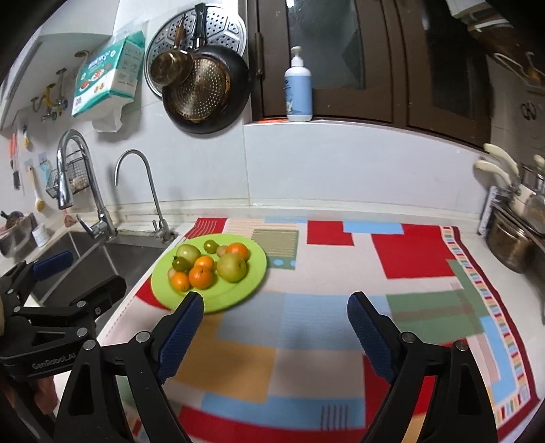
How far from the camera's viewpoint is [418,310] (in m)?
0.265

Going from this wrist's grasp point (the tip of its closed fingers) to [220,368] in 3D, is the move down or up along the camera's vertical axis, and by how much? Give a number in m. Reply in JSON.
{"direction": "down", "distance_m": 0.130}

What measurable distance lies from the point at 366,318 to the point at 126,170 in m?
0.730

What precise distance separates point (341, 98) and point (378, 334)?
529 mm

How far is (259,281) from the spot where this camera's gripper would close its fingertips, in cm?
20.5

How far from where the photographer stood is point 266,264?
365 mm

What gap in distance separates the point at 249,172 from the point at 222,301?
31.7cm

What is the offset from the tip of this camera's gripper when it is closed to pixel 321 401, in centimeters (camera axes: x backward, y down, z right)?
(-4.6, 15.0, 5.0)

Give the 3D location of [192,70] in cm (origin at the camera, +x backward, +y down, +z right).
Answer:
(-32.6, -35.8, -18.1)

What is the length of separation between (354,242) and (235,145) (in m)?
0.355

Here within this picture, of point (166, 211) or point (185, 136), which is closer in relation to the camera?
point (185, 136)

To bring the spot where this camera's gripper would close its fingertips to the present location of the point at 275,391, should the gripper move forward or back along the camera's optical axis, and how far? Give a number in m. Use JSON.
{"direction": "forward", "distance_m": 0.063}

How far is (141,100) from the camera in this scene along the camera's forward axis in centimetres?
40.7

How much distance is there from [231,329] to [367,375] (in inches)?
7.59

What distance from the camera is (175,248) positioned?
0.418m

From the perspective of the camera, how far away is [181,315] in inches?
3.34

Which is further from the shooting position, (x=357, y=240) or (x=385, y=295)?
(x=357, y=240)

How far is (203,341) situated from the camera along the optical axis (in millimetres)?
251

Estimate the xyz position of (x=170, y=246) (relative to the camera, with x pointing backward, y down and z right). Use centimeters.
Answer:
(-46.9, 2.9, -25.6)

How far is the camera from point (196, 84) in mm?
347

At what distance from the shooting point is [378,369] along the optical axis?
66 mm

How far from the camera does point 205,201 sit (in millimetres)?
551

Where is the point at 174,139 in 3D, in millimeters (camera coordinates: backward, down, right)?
(-467, -249, -266)

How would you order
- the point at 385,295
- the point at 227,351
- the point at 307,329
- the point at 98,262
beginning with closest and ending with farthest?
the point at 227,351 → the point at 307,329 → the point at 385,295 → the point at 98,262

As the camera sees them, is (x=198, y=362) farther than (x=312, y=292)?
No

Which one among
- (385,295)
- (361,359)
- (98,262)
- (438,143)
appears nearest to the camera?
(361,359)

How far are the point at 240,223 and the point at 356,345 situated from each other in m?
0.386
